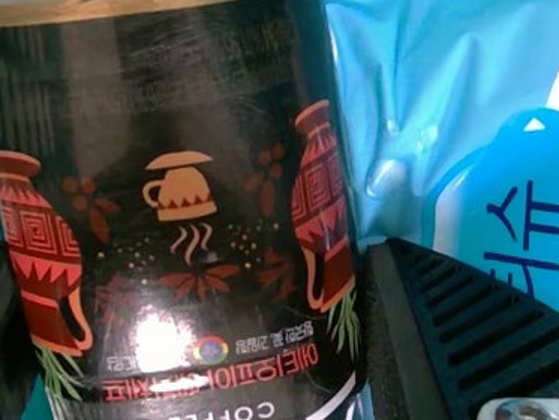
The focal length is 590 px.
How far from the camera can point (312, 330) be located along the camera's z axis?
9.9cm

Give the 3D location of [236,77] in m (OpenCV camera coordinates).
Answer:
(-0.006, -0.019, 0.084)

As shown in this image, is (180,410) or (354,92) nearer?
(180,410)

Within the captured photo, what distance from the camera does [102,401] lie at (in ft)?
0.308

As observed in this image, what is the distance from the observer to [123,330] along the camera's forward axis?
9.0 cm

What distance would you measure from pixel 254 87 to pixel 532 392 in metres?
0.057

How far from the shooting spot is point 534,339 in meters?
0.088

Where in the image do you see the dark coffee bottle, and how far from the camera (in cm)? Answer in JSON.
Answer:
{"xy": [179, 210], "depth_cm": 8.6}

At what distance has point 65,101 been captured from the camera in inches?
3.19

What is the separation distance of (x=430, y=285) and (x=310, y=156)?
32mm

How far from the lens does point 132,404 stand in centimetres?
9.3

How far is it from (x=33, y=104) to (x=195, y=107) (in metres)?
0.024

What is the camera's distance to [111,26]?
0.078m

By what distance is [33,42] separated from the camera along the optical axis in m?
0.080

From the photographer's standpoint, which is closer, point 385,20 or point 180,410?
point 180,410

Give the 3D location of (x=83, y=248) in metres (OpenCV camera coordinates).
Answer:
(-0.030, 0.006, 0.087)

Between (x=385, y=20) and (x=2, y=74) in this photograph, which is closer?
(x=2, y=74)

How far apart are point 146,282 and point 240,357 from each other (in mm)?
19
